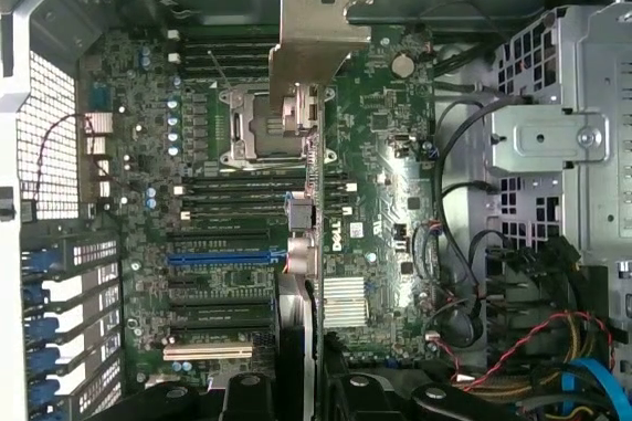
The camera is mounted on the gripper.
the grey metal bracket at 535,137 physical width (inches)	2
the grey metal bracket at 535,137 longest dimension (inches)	3
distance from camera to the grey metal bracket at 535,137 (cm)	31
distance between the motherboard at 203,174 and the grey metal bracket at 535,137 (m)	0.26
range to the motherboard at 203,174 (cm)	39
